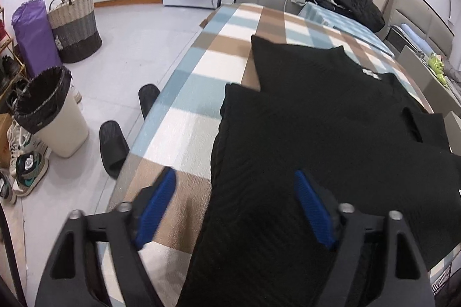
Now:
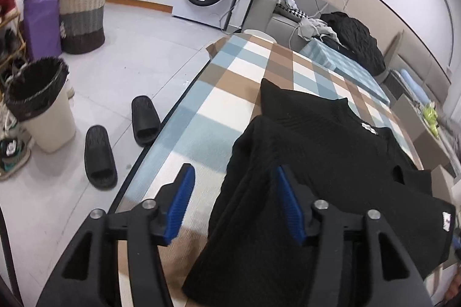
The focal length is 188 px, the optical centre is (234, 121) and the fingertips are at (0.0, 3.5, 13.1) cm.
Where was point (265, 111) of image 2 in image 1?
[257, 63]
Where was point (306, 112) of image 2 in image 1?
[300, 60]
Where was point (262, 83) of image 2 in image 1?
[253, 39]
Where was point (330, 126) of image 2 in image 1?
[327, 71]
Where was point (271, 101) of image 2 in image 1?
[263, 54]
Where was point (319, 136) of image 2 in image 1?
[315, 80]
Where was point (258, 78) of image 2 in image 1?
[248, 37]
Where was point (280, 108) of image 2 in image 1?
[273, 59]
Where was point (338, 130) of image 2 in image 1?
[336, 75]
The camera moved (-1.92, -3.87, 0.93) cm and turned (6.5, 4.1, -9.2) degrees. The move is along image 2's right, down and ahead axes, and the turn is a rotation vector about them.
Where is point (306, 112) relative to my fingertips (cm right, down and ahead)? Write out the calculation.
Same point in image 1: (300, 60)
Lens distortion: too large to triangulate
Depth: about 30.1 cm
Right of the camera: about 12.1 cm
Down from the camera: about -1.4 cm
Offset = (right, down, depth) - fingertips = (12.1, -1.4, 30.1) - (0.0, 3.5, 13.1) = (12.1, -4.9, 17.0) cm
Between the fingers? no
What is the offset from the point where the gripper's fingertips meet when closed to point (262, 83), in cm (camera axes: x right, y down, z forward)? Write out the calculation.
Same point in image 1: (253, 39)
Lens distortion: too large to triangulate
Depth: about 30.8 cm
Right of the camera = (x - centre x) * depth / focal length = (262 - 234) * 30.8 / 188 = 4.6 cm
Down from the camera = (y - centre y) * depth / focal length = (83 - 121) * 30.8 / 188 = -6.2 cm
Offset = (right, down, depth) - fingertips = (4.6, -6.2, 30.8) - (0.0, 3.5, 13.1) = (4.6, -9.7, 17.7) cm
Between the fingers? no
